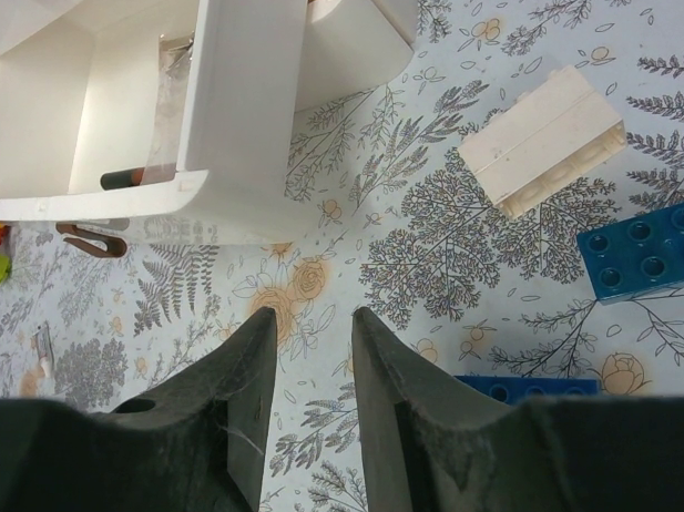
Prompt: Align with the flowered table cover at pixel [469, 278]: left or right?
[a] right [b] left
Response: [a]

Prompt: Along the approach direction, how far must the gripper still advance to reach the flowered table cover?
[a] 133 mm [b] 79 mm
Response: [b]

